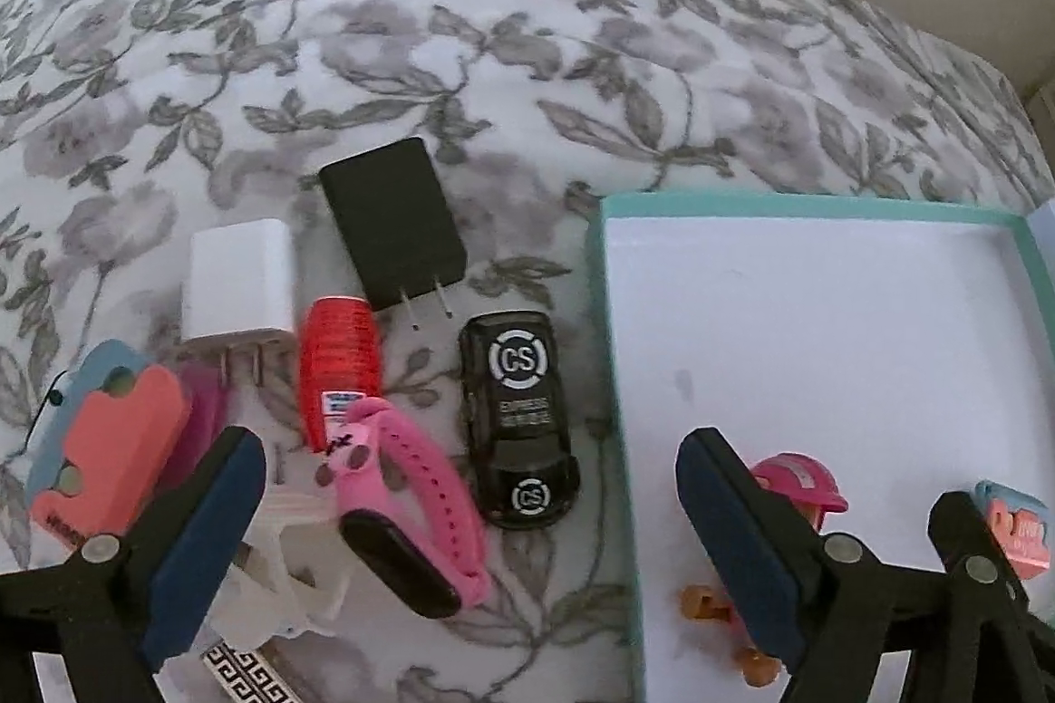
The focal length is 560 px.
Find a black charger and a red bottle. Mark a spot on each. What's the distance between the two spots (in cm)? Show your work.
Black charger: at (391, 220), depth ≈ 18.8 cm
Red bottle: at (339, 366), depth ≈ 17.1 cm
Offset in the image plane ≈ 5.0 cm
Depth offset = 18.8 - 17.1 = 1.7 cm
Straight-line distance = √(offset in the image plane² + depth offset²) = √(5.0² + 1.7²) = 5.3 cm
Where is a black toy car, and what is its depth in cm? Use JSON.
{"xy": [518, 415], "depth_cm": 16.0}
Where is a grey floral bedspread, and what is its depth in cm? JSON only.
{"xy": [380, 23], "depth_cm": 27.0}
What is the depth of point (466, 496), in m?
0.166
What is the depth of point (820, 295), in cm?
20.5
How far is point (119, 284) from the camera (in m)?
0.202
